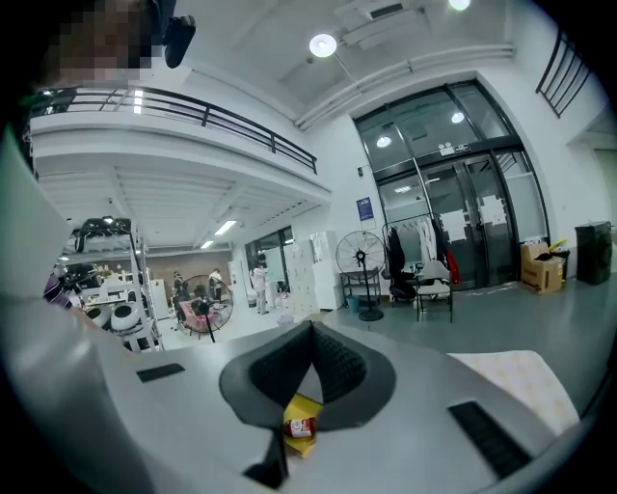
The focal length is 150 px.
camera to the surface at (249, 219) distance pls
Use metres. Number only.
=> 4.289
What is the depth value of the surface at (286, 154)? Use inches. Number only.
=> 109.6
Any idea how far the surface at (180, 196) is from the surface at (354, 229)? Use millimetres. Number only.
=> 3654
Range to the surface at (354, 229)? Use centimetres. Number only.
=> 312.3
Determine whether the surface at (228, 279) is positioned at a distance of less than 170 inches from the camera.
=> No
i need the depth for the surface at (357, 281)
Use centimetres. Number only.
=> 313.1
